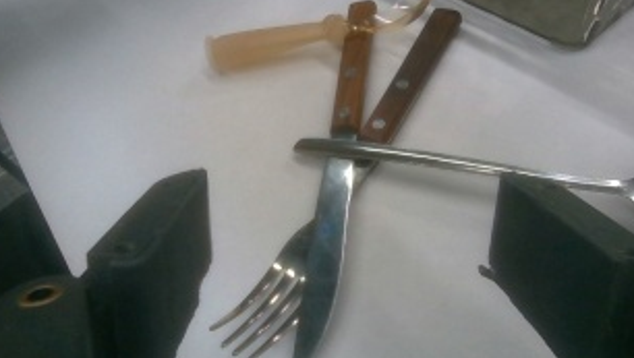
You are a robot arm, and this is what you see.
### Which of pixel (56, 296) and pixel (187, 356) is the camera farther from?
Between pixel (187, 356) and pixel (56, 296), the one that lies farther from the camera is pixel (187, 356).

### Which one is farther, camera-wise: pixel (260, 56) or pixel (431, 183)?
Of pixel (260, 56) and pixel (431, 183), the one sitting further away is pixel (260, 56).

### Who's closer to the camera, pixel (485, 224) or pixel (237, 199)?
The nearer to the camera, of pixel (485, 224) and pixel (237, 199), is pixel (485, 224).

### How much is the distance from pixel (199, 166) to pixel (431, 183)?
As the crow flies, pixel (199, 166) to pixel (431, 183) is 112 mm.

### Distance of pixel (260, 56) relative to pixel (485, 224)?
distance from pixel (485, 224) to pixel (260, 56) is roughly 149 mm

